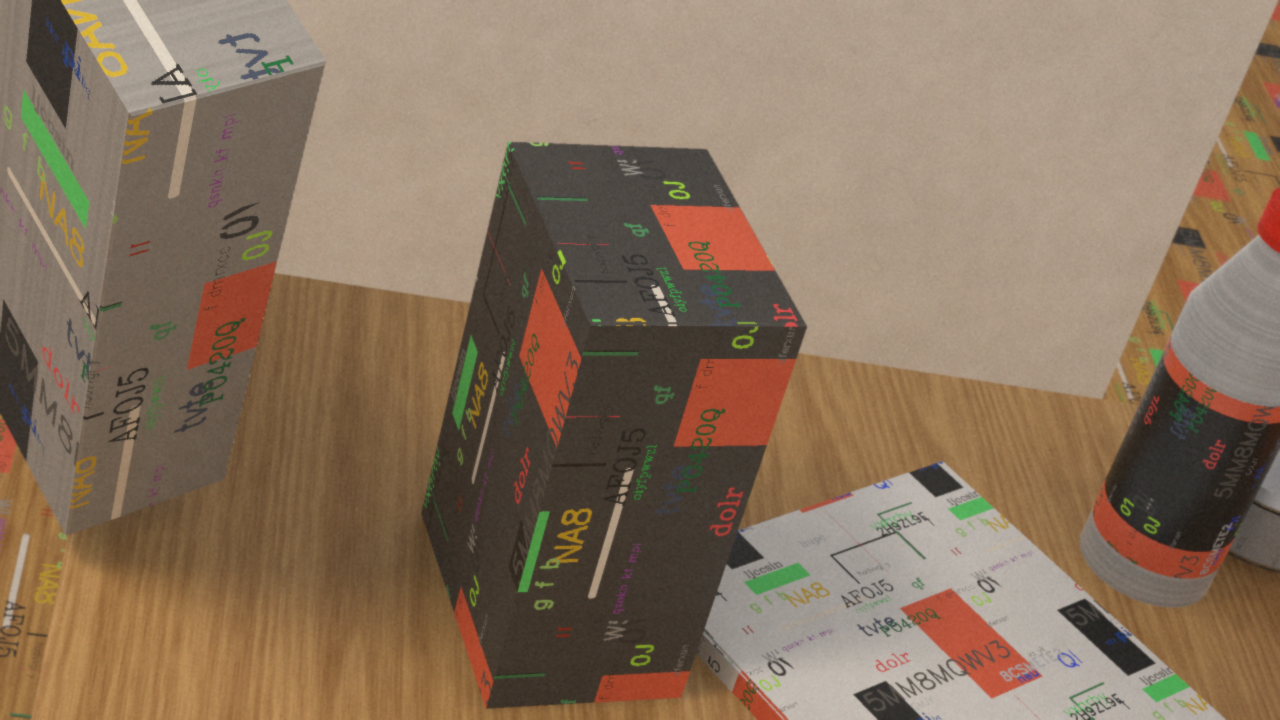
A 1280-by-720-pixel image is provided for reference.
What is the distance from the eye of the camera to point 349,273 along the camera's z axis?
4.452 ft

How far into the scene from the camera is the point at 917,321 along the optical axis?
140.5 cm

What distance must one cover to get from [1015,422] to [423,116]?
0.47m

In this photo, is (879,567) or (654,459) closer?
(654,459)

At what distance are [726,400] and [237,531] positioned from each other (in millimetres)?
195

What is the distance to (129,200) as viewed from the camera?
621mm

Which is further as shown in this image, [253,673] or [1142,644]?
[1142,644]

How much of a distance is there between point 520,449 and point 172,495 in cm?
12.8

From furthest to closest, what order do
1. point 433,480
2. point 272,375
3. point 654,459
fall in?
point 272,375 > point 433,480 > point 654,459

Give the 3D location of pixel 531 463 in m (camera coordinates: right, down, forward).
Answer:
(-0.033, 0.032, 0.710)

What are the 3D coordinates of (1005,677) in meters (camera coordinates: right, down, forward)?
(0.127, 0.111, 0.809)

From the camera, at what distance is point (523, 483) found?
717 millimetres

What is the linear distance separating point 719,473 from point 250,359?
15.0 cm

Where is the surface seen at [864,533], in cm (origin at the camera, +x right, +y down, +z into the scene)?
(8.3, 6.4, 85.5)

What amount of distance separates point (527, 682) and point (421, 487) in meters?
0.11

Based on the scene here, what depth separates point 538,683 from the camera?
2.468 ft

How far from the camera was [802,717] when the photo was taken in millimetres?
769

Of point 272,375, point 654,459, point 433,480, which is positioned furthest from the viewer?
point 272,375

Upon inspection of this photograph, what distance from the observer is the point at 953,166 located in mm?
1339

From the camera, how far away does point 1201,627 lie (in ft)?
2.87

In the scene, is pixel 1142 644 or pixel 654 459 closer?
pixel 654 459

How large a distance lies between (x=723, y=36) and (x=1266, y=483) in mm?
483

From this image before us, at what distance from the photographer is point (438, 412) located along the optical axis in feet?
2.86
